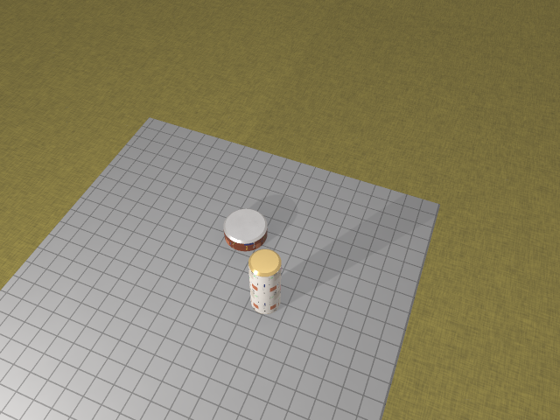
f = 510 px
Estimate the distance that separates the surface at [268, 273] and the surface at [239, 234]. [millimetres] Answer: approximately 187 mm
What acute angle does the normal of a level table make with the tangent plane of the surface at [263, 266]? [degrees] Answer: approximately 90°
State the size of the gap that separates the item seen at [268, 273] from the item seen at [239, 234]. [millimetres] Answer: approximately 85 mm
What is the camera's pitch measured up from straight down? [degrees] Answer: approximately 39°
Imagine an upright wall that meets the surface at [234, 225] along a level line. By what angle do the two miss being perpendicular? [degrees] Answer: approximately 0°
